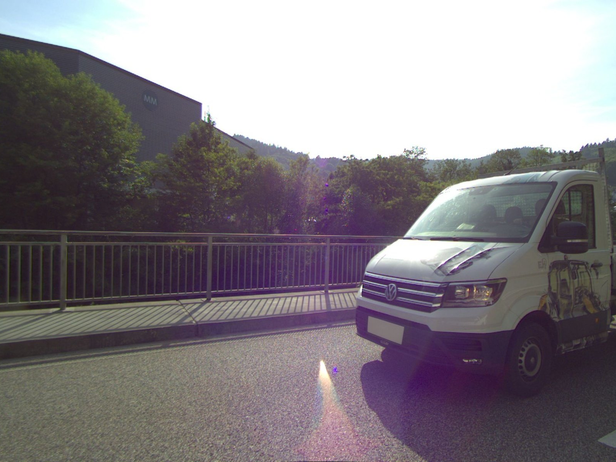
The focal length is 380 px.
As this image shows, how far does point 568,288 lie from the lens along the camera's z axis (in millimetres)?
3930

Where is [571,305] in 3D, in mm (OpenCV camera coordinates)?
(2888, 784, 4012)

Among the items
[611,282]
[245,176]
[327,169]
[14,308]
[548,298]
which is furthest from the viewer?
[327,169]

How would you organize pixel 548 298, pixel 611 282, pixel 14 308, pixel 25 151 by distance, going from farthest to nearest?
pixel 14 308
pixel 25 151
pixel 611 282
pixel 548 298

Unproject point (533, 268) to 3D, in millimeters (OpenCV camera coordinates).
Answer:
(2349, 375, 3838)

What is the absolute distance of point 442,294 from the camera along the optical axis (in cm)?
444

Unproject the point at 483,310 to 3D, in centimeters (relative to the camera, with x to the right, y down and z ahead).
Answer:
(185, 80, 391)

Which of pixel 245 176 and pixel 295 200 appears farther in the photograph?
pixel 245 176

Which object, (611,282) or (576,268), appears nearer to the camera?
(576,268)

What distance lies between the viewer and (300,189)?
3162 cm

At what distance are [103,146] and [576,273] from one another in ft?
95.3

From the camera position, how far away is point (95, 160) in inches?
1007

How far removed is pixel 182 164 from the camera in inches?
1154

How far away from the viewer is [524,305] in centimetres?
375

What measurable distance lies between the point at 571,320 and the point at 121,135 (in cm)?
2891

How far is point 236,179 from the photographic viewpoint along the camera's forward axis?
36.4 m

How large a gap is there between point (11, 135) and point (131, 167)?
695cm

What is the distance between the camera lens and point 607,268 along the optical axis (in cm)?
430

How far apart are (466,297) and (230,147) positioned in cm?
2867

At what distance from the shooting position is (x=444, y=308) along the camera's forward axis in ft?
14.2

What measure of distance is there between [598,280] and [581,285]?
381 mm

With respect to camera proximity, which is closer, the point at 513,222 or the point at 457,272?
the point at 457,272

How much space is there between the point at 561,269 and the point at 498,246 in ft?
2.21
